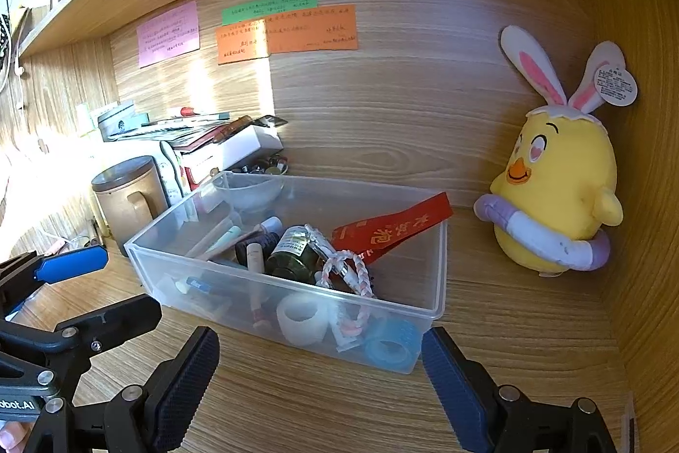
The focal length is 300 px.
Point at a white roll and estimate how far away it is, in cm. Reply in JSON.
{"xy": [303, 313], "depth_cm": 19.3}
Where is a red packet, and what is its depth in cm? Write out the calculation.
Location: (371, 236)
Endpoints: (339, 250), (452, 212)
Size in pixels = √((452 - 339)² + (250 - 212)²) = 119 px
Physical size ≈ 10.4 cm
Depth = focal length × physical size / size in pixels = 300 × 10.4 / 119 = 26.2 cm
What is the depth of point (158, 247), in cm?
26.2
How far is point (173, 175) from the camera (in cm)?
35.3
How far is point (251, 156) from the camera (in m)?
0.370
